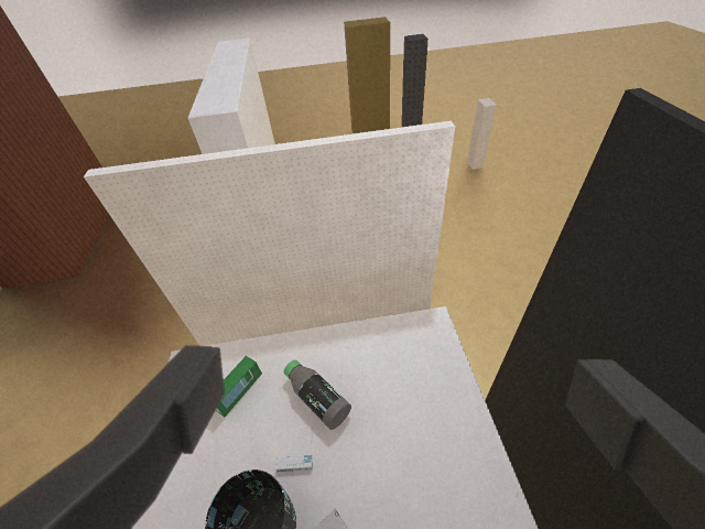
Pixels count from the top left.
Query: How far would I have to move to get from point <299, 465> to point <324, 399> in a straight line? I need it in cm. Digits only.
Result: 9.4
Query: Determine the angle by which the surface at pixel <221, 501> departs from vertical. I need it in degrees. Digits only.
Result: 1
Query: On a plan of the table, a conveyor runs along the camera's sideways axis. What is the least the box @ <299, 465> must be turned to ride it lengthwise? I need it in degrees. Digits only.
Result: 3
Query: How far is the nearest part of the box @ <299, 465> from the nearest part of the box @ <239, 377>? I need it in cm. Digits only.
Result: 11.5
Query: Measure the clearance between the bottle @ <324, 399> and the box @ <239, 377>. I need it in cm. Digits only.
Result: 4.6
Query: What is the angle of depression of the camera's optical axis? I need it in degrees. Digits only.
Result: 46
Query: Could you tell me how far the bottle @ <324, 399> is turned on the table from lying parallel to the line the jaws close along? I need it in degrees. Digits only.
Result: 43
